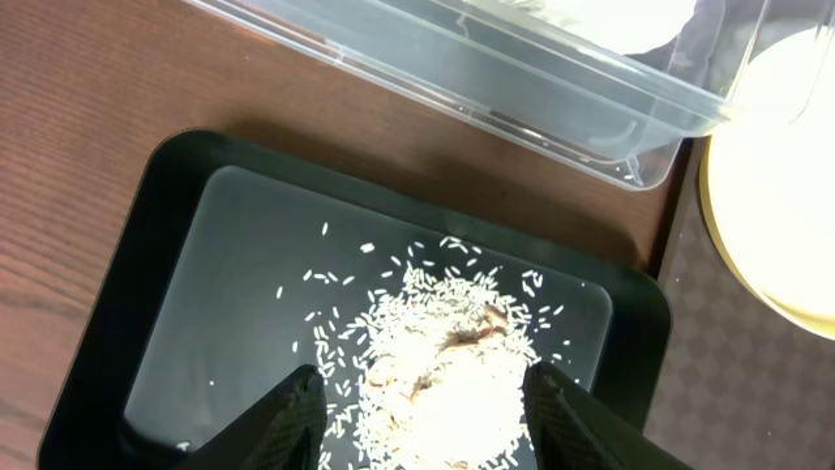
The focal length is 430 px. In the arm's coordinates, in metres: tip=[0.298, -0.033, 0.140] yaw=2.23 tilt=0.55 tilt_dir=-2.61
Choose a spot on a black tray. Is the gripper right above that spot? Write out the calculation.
Black tray: at (222, 242)
Going straight down, the gripper lands at: (397, 317)
Offset right in the image ≈ -0.099 m
Offset up in the image ≈ 0.042 m
Image right, in the arm's axes = (cos(yaw), sin(yaw)) = (cos(2.23), sin(2.23)) = (-0.612, 0.790)
Image up, in the arm's axes = (-sin(yaw), cos(yaw)) = (-0.790, -0.612)
Move = offset right × image right + offset up × image up = -0.099 × (-0.612, 0.790) + 0.042 × (-0.790, -0.612) = (0.027, -0.104) m
Target = tip + move = (0.298, -0.033) + (0.027, -0.104) = (0.325, -0.137) m
Length of the move = √(0.027² + (-0.104)²) = 0.107 m
Lined up (within 0.02 m)? 0.107 ≥ 0.02, so no
